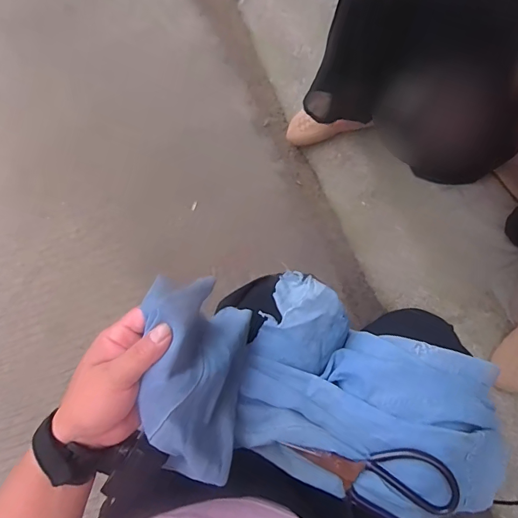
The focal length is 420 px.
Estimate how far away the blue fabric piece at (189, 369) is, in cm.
37.1
